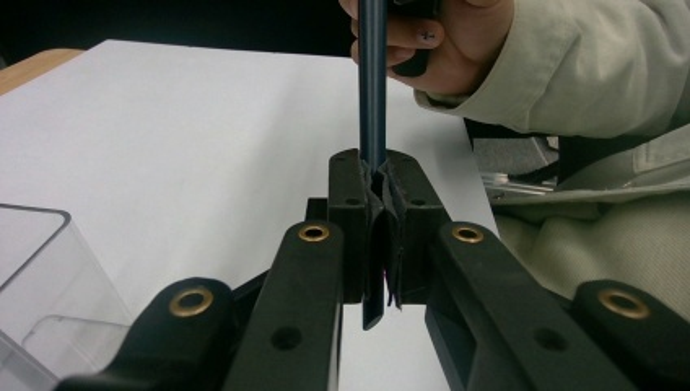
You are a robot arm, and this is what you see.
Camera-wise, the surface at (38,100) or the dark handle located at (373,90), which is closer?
dark handle located at (373,90)
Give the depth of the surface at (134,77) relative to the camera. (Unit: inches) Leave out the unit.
17.0
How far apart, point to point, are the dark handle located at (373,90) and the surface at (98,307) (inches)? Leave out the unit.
6.0
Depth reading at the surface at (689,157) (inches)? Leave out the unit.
10.0
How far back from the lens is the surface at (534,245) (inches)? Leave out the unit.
12.7
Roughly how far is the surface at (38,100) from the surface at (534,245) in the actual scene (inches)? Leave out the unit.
20.8
